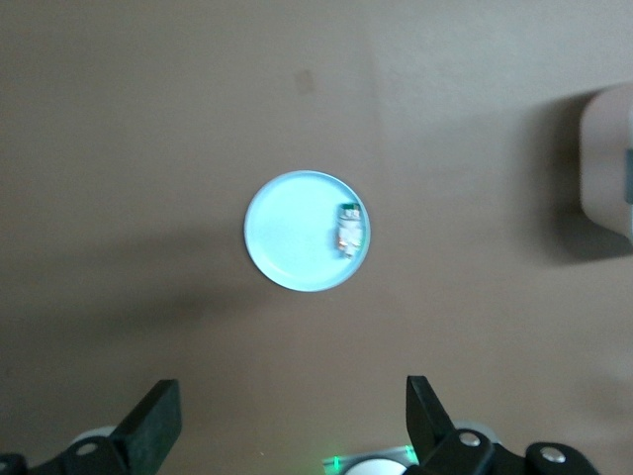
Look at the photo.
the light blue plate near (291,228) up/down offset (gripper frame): Up 4.6 cm
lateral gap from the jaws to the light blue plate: Left 3.4 cm
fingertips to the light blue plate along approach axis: 42.6 cm
